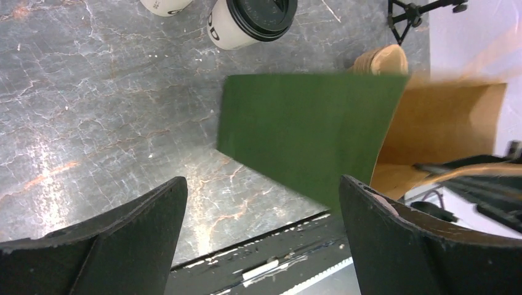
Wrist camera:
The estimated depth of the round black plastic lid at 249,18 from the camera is 292 mm.
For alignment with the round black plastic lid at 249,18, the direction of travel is left.
